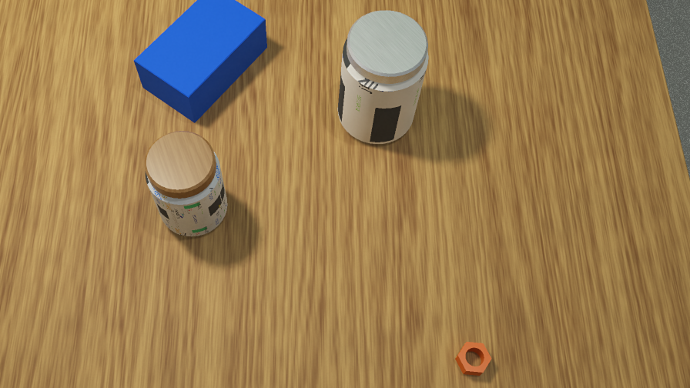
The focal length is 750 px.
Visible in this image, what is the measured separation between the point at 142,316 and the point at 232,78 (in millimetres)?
257

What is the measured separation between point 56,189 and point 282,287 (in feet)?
0.776

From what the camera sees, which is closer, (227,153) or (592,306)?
(592,306)

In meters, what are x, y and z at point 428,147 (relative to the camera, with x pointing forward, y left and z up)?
(0.759, -0.084, 0.047)

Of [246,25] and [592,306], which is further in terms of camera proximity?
[246,25]

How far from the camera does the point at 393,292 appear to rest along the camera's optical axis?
2.270ft

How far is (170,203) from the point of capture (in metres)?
0.634

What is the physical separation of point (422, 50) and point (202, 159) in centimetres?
21.3

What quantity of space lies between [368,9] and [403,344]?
37.3 centimetres

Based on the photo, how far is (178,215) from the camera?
25.75 inches

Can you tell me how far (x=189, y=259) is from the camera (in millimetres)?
695

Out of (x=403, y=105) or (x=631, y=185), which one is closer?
(x=403, y=105)

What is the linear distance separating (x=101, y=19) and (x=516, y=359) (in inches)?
21.52

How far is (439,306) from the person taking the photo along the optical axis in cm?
68.9

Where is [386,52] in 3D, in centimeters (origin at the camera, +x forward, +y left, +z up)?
(65.7, -3.7, 12.3)

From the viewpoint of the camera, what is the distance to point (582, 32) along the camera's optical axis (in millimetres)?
832

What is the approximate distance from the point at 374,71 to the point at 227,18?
7.48 inches

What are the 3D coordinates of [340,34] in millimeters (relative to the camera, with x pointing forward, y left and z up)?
(813, 5, 172)

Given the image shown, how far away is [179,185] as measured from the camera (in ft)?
2.032

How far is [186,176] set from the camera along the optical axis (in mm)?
623

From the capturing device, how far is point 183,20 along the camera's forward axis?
0.749 metres
